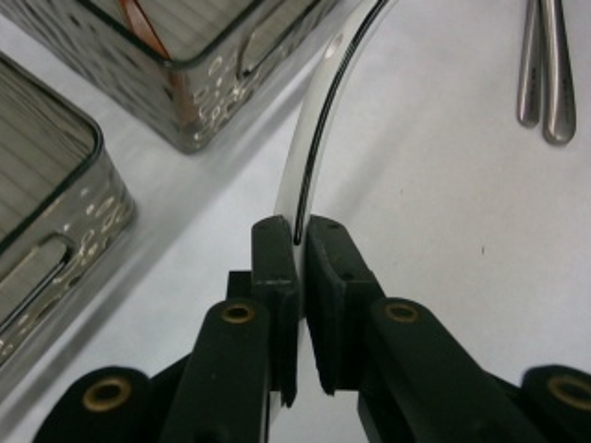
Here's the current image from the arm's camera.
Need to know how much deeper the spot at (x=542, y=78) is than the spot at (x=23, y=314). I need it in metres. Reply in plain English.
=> The difference in camera distance, the spot at (x=542, y=78) minus the spot at (x=23, y=314), is 0.112 metres.
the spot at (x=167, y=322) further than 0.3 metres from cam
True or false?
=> false
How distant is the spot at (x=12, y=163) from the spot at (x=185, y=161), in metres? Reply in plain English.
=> The spot at (x=185, y=161) and the spot at (x=12, y=163) are 0.085 metres apart.
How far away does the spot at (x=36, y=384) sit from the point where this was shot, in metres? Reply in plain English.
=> The depth of the spot at (x=36, y=384) is 0.164 metres.
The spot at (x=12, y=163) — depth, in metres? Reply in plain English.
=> From where the picture was taken, the spot at (x=12, y=163) is about 0.185 metres away.
